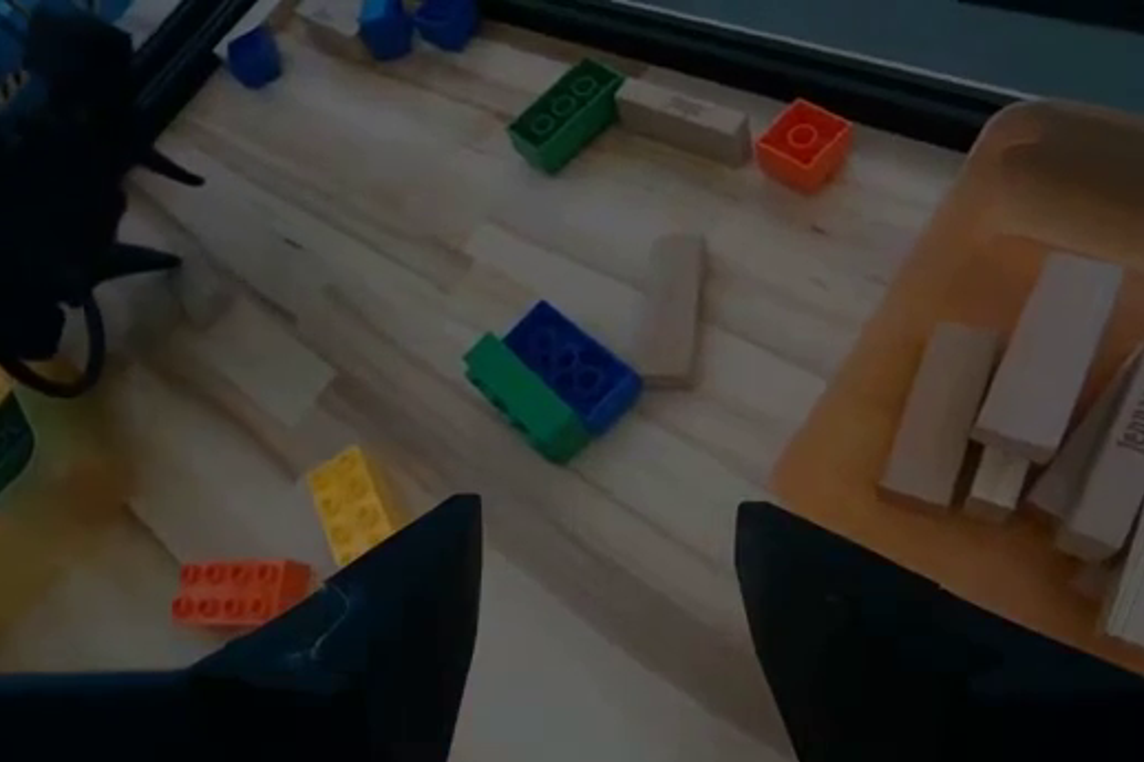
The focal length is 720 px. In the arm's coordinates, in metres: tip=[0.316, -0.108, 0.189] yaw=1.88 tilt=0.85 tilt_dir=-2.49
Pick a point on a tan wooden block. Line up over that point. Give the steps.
Tan wooden block: at (1041, 374)
Where the gripper would land: (764, 648)
Offset right in the picture ~ 0.108 m
Offset up in the picture ~ 0.084 m
Picture right, in the arm's axes = (cos(yaw), sin(yaw)) = (cos(1.88), sin(1.88)) = (-0.304, 0.953)
Picture up, in the arm's axes = (-sin(yaw), cos(yaw)) = (-0.953, -0.304)
Move = offset right * picture right + offset up * picture up = 0.108 * (-0.304, 0.953) + 0.084 * (-0.953, -0.304) = (-0.113, 0.077) m
New position = tip + move = (0.316, -0.108) + (-0.113, 0.077) = (0.203, -0.031) m
Length of the move = sqrt((-0.113)**2 + 0.077**2) = 0.137 m
Lined up already (within 0.02 m)? 0.137 >= 0.02, so no
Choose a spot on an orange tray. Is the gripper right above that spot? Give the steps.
Orange tray: at (1109, 186)
Where the gripper would land: (764, 648)
Offset right in the picture ~ 0.153 m
Offset up in the picture ~ 0.163 m
Picture right, in the arm's axes = (cos(yaw), sin(yaw)) = (cos(1.88), sin(1.88)) = (-0.304, 0.953)
Picture up, in the arm's axes = (-sin(yaw), cos(yaw)) = (-0.953, -0.304)
Move = offset right * picture right + offset up * picture up = 0.153 * (-0.304, 0.953) + 0.163 * (-0.953, -0.304) = (-0.202, 0.096) m
New position = tip + move = (0.316, -0.108) + (-0.202, 0.096) = (0.114, -0.012) m
Length of the move = sqrt((-0.202)**2 + 0.096**2) = 0.224 m
Lined up (within 0.02 m)? 0.224 >= 0.02, so no
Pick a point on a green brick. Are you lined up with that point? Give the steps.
Green brick: at (570, 113)
Where the gripper would land: (764, 648)
Offset right in the picture ~ -0.068 m
Offset up in the picture ~ 0.282 m
Picture right, in the arm's axes = (cos(yaw), sin(yaw)) = (cos(1.88), sin(1.88)) = (-0.304, 0.953)
Picture up, in the arm's axes = (-sin(yaw), cos(yaw)) = (-0.953, -0.304)
Move = offset right * picture right + offset up * picture up = -0.068 * (-0.304, 0.953) + 0.282 * (-0.953, -0.304) = (-0.248, -0.151) m
New position = tip + move = (0.316, -0.108) + (-0.248, -0.151) = (0.068, -0.259) m
Length of the move = sqrt((-0.248)**2 + (-0.151)**2) = 0.290 m
Lined up (within 0.02 m)? 0.290 >= 0.02, so no
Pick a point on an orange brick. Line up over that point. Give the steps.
Orange brick: at (804, 142)
Where the gripper would land: (764, 648)
Offset right in the picture ~ 0.048 m
Offset up in the picture ~ 0.233 m
Picture right, in the arm's axes = (cos(yaw), sin(yaw)) = (cos(1.88), sin(1.88)) = (-0.304, 0.953)
Picture up, in the arm's axes = (-sin(yaw), cos(yaw)) = (-0.953, -0.304)
Move = offset right * picture right + offset up * picture up = 0.048 * (-0.304, 0.953) + 0.233 * (-0.953, -0.304) = (-0.237, -0.025) m
New position = tip + move = (0.316, -0.108) + (-0.237, -0.025) = (0.079, -0.133) m
Length of the move = sqrt((-0.237)**2 + (-0.025)**2) = 0.238 m
Lined up already (within 0.02 m)? 0.238 >= 0.02, so no
